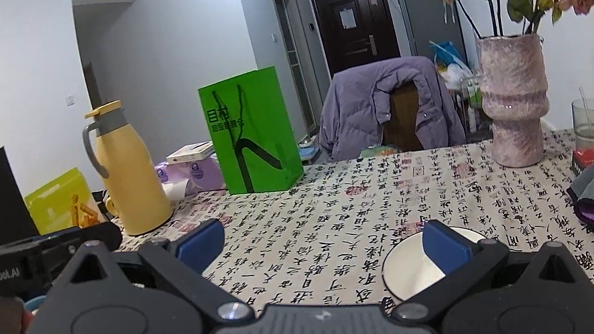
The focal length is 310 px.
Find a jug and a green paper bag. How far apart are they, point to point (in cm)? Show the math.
Jug: at (138, 199), depth ~ 62.6 cm
Green paper bag: at (245, 110), depth ~ 66.9 cm
Difference in the image plane ~ 33.7 cm
Depth difference = 66.9 - 62.6 = 4.3 cm
Distance = sqrt(difference in the image plane**2 + depth difference**2) = sqrt(33.7**2 + 4.3**2) = 34.0 cm
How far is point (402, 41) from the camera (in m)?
4.62
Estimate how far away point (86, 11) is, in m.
2.88
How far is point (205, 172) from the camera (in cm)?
79.4
